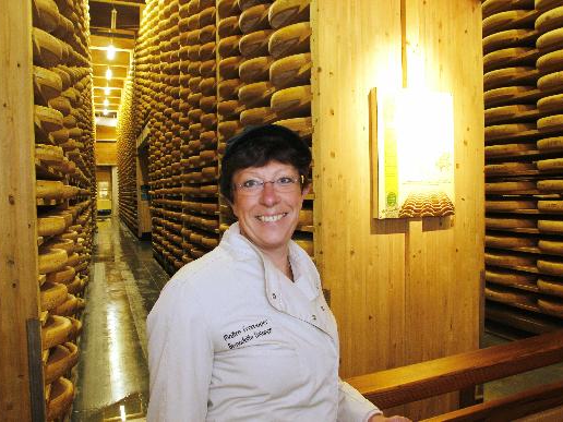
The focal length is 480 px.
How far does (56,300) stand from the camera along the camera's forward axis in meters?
2.73

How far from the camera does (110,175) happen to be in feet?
109

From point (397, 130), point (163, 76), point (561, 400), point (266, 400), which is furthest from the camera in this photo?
point (163, 76)

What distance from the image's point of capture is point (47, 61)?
2.95m

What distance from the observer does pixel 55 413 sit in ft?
8.64

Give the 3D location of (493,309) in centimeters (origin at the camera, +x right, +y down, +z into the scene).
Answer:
(247, 114, 550)

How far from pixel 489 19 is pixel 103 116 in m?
25.7

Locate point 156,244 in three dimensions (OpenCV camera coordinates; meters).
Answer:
(-2.61, 0.71, 10.10)

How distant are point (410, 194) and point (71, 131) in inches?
119

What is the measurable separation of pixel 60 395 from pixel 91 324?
312cm

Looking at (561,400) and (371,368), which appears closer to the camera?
(561,400)

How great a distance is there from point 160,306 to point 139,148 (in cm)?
1225

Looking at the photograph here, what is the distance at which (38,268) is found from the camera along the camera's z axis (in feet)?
8.40

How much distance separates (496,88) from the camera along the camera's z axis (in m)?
5.30

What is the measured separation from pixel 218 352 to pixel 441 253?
2343 mm

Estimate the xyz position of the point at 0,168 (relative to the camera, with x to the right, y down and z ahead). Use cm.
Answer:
(-132, -20, 228)

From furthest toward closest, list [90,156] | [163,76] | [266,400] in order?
[90,156], [163,76], [266,400]

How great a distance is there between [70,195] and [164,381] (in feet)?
8.78

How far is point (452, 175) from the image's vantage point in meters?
3.07

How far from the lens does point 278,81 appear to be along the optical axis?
333cm

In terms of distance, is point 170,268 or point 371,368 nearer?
point 371,368

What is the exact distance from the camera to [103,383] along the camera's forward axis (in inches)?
158

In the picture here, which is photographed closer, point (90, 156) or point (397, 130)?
point (397, 130)
